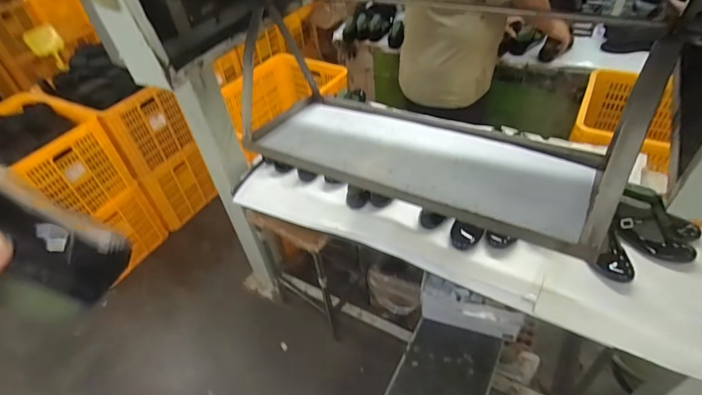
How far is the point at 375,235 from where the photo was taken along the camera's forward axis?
3.652 feet

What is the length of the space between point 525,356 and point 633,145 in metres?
0.948

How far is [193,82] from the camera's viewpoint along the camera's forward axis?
1.196m

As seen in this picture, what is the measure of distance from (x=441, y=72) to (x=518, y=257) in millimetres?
816

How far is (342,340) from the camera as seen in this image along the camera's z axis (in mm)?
1556

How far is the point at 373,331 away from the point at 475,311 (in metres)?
0.547

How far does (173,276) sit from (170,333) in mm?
291

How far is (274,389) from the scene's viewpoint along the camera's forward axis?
1.451m

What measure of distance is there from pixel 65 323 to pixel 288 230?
3.976 ft

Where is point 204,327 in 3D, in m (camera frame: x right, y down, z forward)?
(-0.654, 0.582, 1.731)

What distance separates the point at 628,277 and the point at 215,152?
3.978ft

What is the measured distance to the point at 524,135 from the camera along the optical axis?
1305 millimetres

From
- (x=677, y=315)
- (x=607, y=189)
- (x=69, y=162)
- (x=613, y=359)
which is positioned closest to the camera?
(x=607, y=189)

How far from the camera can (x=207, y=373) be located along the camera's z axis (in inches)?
61.73

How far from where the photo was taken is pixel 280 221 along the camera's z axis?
128.8cm

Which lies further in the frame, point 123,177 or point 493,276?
point 123,177

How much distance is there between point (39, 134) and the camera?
66.77 inches

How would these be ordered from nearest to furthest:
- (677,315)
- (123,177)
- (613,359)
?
(677,315) < (613,359) < (123,177)

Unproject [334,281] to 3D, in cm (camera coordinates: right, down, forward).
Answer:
(-7.7, 38.1, 177.5)

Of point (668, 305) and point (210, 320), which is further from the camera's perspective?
point (210, 320)

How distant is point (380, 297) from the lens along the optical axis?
1.543 m

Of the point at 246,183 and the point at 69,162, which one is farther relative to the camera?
the point at 69,162

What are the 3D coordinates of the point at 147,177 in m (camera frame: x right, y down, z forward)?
(-1.003, -0.094, 1.944)
